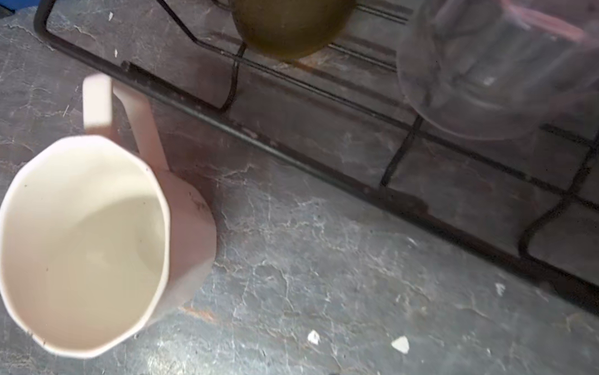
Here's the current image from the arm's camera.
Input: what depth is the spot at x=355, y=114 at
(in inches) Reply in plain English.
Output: In this image, the depth of the spot at x=355, y=114 is roughly 9.6 in.
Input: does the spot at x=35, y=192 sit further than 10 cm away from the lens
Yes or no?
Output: yes
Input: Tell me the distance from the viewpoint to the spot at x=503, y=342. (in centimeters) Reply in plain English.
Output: The spot at x=503, y=342 appears at a camera distance of 23.4 cm.
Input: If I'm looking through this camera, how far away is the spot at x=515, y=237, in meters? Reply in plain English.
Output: The spot at x=515, y=237 has a depth from the camera of 0.238 m.
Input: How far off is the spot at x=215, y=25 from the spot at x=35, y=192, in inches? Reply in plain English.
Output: The spot at x=35, y=192 and the spot at x=215, y=25 are 6.5 in apart.
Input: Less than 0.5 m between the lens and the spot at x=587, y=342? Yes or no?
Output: yes
